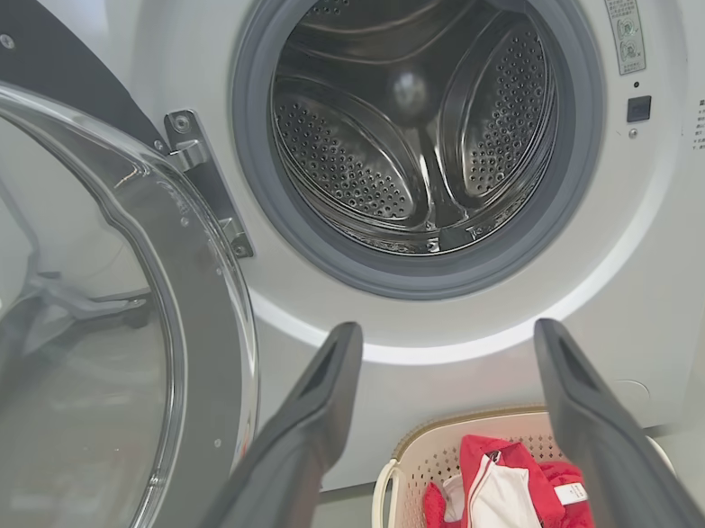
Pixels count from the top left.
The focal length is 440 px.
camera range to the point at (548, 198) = 41.8cm
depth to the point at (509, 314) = 47.7cm
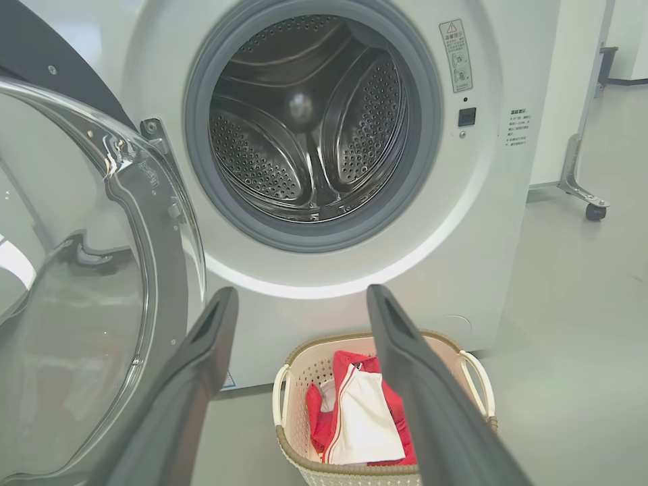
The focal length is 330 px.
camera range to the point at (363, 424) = 46.3cm
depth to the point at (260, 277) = 52.2cm
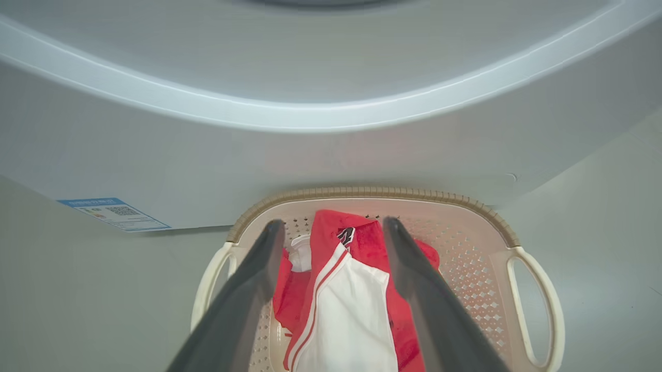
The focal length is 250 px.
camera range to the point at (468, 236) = 24.5cm
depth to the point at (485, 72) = 16.8cm
